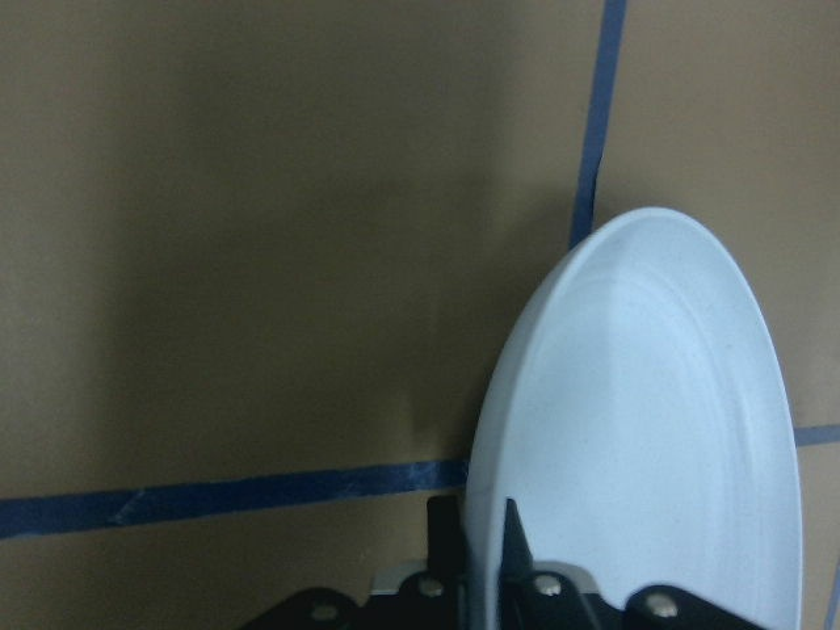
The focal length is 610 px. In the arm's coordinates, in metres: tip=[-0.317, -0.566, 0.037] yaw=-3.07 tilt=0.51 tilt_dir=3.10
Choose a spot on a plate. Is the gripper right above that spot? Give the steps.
Plate: at (634, 433)
Where the gripper would land: (401, 479)
Gap right in the picture ≈ 0.085 m
Gap up in the picture ≈ 0.004 m
Picture right, in the arm's axes = (cos(yaw), sin(yaw)) = (cos(-3.07), sin(-3.07)) = (-0.997, -0.072)
Picture up, in the arm's axes = (-sin(yaw), cos(yaw)) = (0.072, -0.997)
Move = gap right × picture right + gap up × picture up = 0.085 × (-0.997, -0.072) + 0.004 × (0.072, -0.997) = (-0.084, -0.010) m
Target = tip + move = (-0.317, -0.566) + (-0.084, -0.010) = (-0.401, -0.576) m
Distance to move = √((-0.084)² + (-0.010)²) = 0.085 m
Lined up (within 0.02 m)? 0.085 ≥ 0.02, so no
